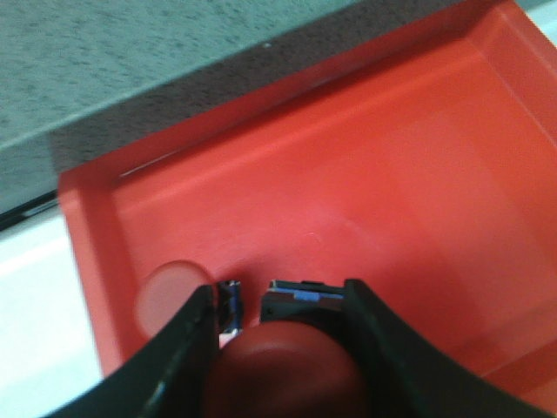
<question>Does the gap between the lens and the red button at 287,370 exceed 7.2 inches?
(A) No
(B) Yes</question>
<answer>A</answer>
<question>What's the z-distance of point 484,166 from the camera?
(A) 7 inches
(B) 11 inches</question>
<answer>B</answer>
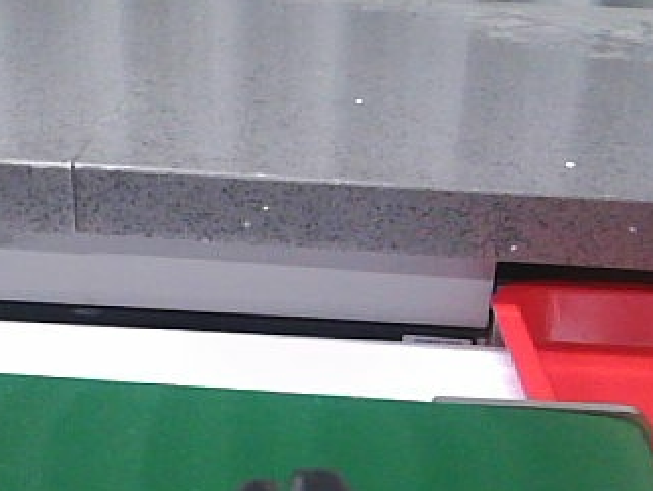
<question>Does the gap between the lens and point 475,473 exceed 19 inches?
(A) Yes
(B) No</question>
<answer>B</answer>
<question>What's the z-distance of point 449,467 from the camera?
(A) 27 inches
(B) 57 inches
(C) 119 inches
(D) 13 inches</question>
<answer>D</answer>
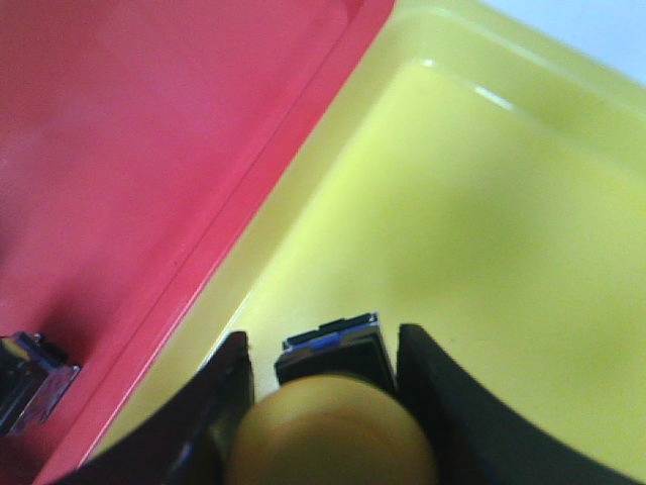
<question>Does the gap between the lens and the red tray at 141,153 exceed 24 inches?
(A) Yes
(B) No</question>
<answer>B</answer>
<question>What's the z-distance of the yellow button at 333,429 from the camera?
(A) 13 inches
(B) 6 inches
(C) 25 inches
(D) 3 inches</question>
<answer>D</answer>
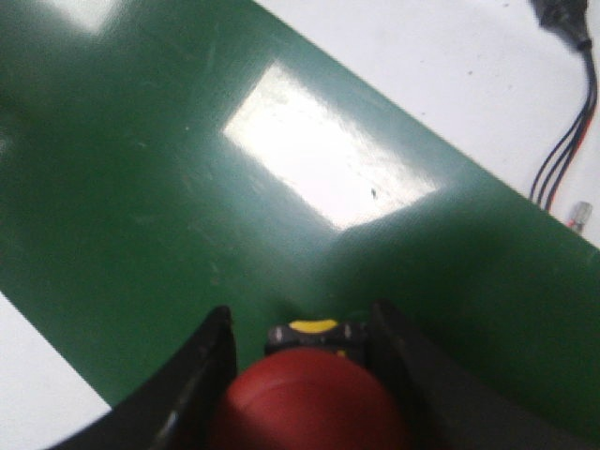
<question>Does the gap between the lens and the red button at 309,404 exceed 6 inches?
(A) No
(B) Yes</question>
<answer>A</answer>
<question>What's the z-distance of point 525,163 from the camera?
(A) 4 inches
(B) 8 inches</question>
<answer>B</answer>
